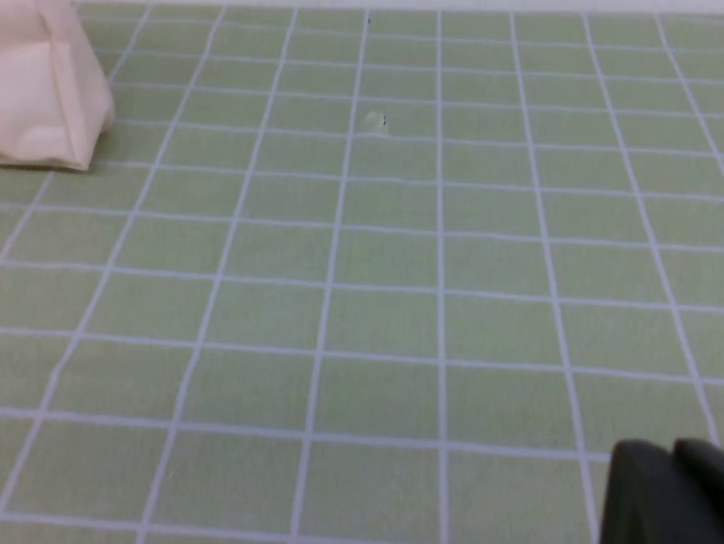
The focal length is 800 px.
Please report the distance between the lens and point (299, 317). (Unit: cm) 31.8 cm
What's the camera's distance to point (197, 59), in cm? 46.3 cm
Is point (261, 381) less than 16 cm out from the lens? Nope
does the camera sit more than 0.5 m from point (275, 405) Nope
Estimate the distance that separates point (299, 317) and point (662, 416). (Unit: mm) 139 mm
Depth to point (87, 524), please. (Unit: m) 0.248 m
